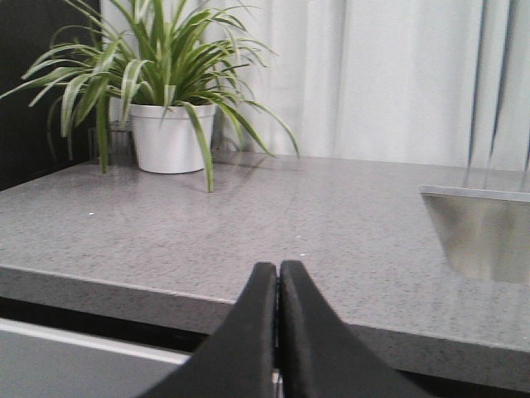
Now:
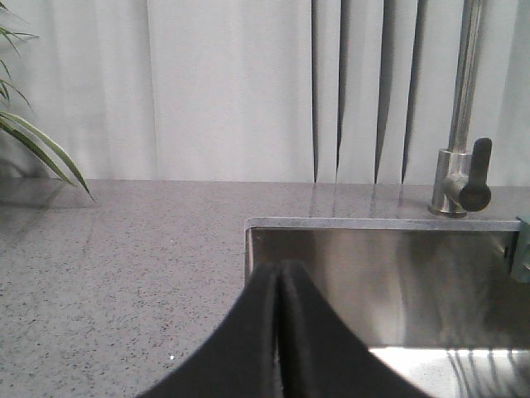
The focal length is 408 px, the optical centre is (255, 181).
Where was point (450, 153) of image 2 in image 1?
out of view
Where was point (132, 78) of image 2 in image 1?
[325, 80]
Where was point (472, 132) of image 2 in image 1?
out of view
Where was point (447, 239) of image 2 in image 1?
out of view
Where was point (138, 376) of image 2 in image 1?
[381, 249]
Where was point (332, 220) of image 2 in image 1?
[488, 191]
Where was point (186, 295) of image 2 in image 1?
[391, 221]
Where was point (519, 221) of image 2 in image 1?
out of view
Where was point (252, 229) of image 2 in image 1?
[421, 194]
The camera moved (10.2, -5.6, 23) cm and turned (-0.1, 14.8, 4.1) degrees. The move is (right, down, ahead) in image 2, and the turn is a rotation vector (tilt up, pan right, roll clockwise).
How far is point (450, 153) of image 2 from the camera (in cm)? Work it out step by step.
Match in image 1: out of view, so can't triangulate
Depth ≈ 54.7 cm
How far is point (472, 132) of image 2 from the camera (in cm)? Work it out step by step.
Match in image 1: out of view, so can't triangulate
Depth ≈ 67.9 cm
